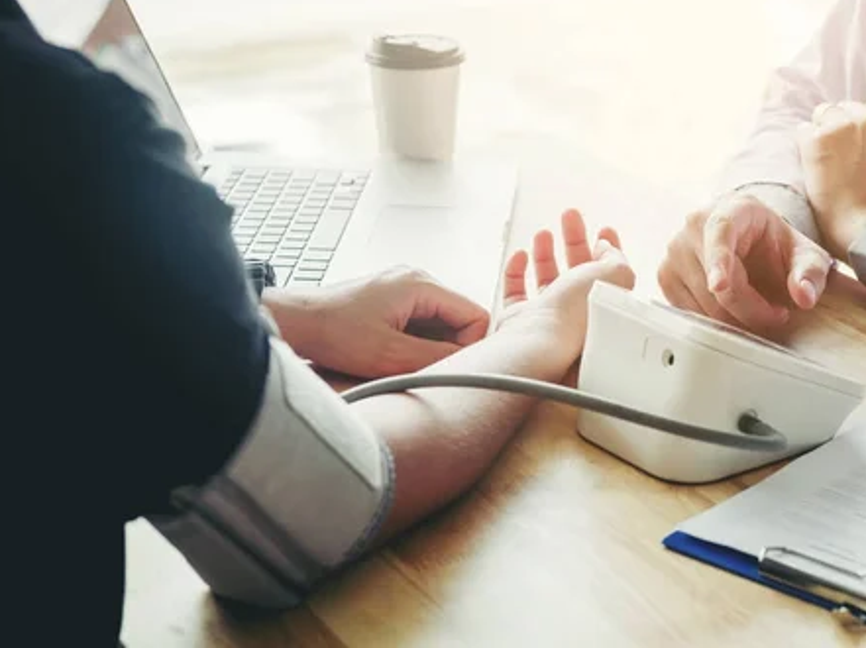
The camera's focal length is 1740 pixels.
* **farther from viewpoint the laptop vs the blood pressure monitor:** laptop
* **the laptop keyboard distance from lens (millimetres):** 1305
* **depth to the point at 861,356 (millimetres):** 1095
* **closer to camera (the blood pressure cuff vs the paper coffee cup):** blood pressure cuff
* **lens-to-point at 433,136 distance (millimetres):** 1438
